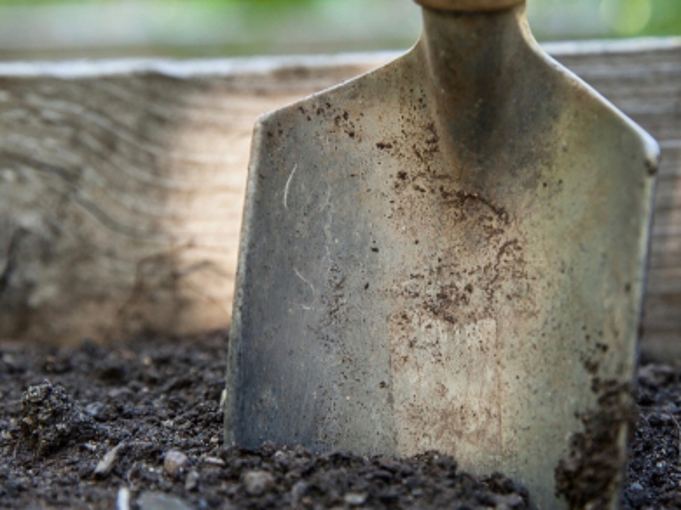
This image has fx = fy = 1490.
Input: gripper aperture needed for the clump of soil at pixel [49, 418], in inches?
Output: 0.5 inches
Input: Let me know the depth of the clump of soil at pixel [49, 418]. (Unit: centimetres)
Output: 30.6 centimetres
